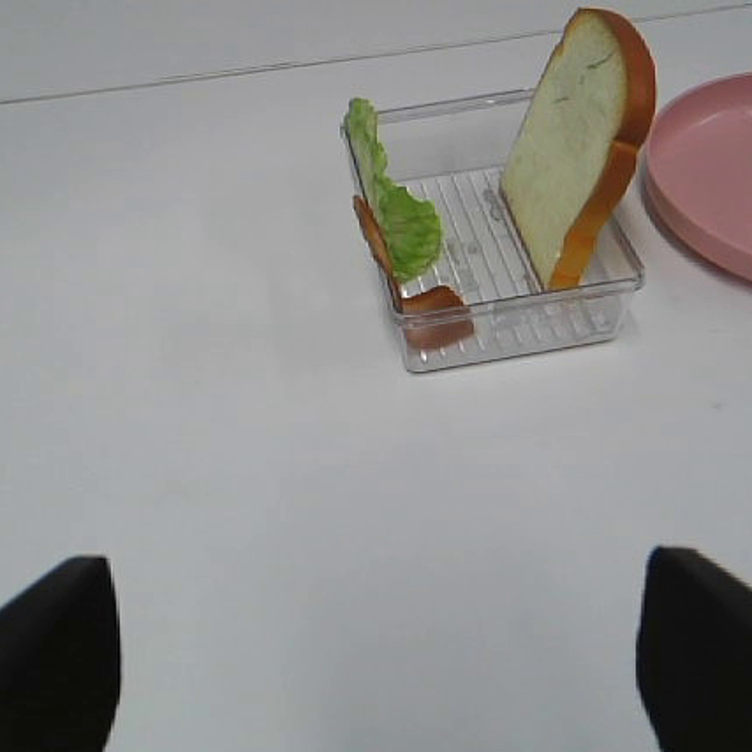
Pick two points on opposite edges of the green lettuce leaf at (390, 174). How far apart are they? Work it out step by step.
Physical size ≈ 10.6 cm
Edges: (363, 99), (425, 269)
Apparent size = √((425 - 363)² + (269 - 99)²) = 181 px
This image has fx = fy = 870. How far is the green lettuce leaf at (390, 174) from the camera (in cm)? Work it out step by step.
Distance from the camera = focal length × physical size / apparent size = 870 × 10.6 / 181 = 51.0 cm
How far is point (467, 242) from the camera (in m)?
0.546
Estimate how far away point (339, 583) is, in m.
0.395
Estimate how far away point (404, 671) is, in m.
0.366
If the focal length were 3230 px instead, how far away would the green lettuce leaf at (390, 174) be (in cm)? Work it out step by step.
Distance from the camera = focal length × physical size / apparent size = 3230 × 10.6 / 181 = 189.2 cm
